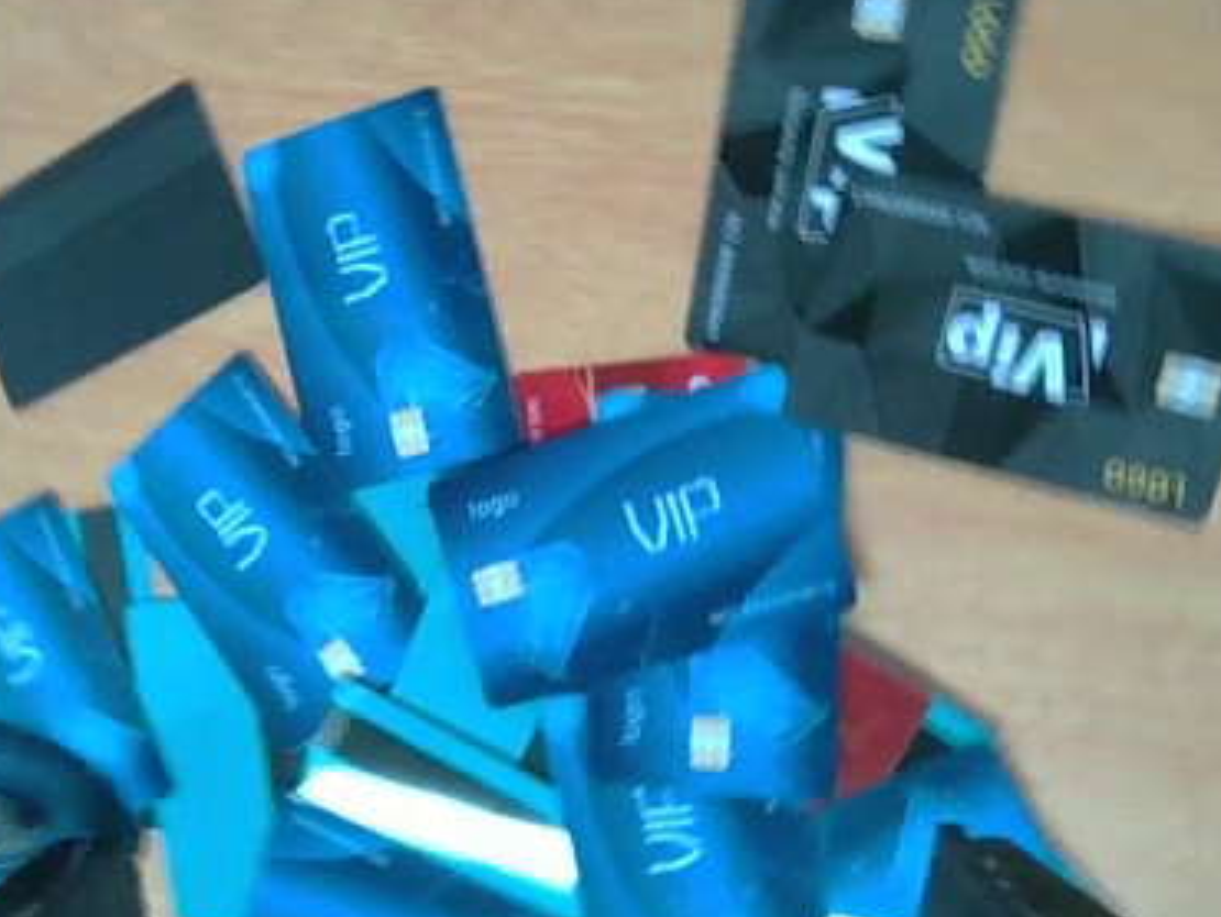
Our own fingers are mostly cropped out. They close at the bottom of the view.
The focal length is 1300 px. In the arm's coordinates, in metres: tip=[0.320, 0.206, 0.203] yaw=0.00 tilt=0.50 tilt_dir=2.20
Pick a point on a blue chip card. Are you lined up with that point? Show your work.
Blue chip card: at (361, 206)
Going straight down, the gripper lands at: (810, 561)
Offset right in the picture ≈ -0.104 m
Offset up in the picture ≈ 0.079 m
Picture right, in the arm's axes = (cos(yaw), sin(yaw)) = (cos(0.00), sin(0.00)) = (1.000, 0.000)
Picture up, in the arm's axes = (-sin(yaw), cos(yaw)) = (0.000, 1.000)
Move = offset right × picture right + offset up × picture up = -0.104 × (1.000, 0.000) + 0.079 × (0.000, 1.000) = (-0.104, 0.079) m
Goal = tip + move = (0.320, 0.206) + (-0.104, 0.079) = (0.216, 0.285) m
Distance to move = √((-0.104)² + 0.079²) = 0.131 m
Lined up (within 0.02 m)? 0.131 ≥ 0.02, so no
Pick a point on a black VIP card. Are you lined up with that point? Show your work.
Black VIP card: at (869, 57)
Going straight down, the gripper lands at: (810, 561)
Offset right in the picture ≈ 0.011 m
Offset up in the picture ≈ 0.104 m
Picture right, in the arm's axes = (cos(yaw), sin(yaw)) = (cos(0.00), sin(0.00)) = (1.000, 0.000)
Picture up, in the arm's axes = (-sin(yaw), cos(yaw)) = (0.000, 1.000)
Move = offset right × picture right + offset up × picture up = 0.011 × (1.000, 0.000) + 0.104 × (0.000, 1.000) = (0.011, 0.104) m
Goal = tip + move = (0.320, 0.206) + (0.011, 0.104) = (0.331, 0.310) m
Distance to move = √(0.011² + 0.104²) = 0.105 m
Lined up (within 0.02 m)? 0.105 ≥ 0.02, so no
